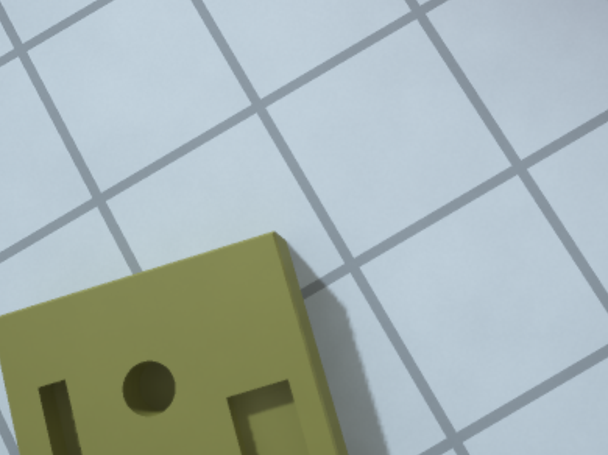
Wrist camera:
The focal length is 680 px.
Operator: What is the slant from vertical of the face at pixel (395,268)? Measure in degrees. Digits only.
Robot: 90
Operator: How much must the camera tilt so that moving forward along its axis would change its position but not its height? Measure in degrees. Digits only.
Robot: 80
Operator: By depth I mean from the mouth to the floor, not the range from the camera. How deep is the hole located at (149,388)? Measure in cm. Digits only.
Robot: 0.9
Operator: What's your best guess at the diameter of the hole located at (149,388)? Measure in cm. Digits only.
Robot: 1.1
